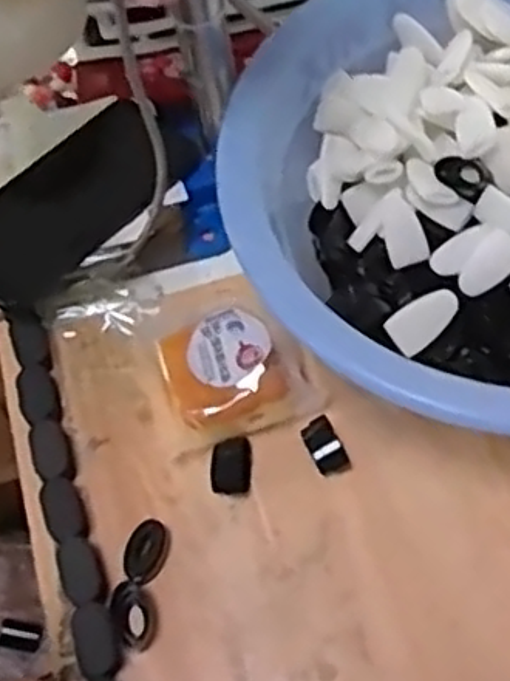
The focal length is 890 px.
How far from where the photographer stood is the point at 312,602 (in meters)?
0.478

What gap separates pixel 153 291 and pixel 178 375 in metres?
0.087

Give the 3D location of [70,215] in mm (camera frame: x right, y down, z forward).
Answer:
(-116, -79, 590)

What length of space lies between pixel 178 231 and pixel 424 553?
0.829 ft

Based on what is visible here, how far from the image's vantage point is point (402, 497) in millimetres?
495

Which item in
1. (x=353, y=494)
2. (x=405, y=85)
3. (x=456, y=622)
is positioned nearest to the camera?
(x=456, y=622)

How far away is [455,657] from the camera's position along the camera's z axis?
0.445 meters

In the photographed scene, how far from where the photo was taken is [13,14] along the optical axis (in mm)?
455

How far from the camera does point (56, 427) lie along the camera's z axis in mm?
537

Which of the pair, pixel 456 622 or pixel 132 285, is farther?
pixel 132 285

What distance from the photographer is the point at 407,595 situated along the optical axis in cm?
46.9

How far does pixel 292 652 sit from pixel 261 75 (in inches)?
12.67

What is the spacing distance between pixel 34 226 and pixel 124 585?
0.236m

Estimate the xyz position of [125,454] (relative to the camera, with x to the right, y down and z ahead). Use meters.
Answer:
(-0.075, 0.068, 0.538)

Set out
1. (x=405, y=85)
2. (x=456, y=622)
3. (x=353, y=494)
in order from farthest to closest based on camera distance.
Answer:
(x=405, y=85) → (x=353, y=494) → (x=456, y=622)

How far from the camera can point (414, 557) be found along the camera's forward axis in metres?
0.477

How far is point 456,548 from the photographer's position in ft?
1.553

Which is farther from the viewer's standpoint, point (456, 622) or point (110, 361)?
point (110, 361)

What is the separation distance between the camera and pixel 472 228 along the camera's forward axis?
1.736 feet

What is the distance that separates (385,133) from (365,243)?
0.068 metres

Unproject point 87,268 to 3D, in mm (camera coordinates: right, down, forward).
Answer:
(-102, -44, 572)

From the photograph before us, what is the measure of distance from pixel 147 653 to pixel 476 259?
0.286 meters
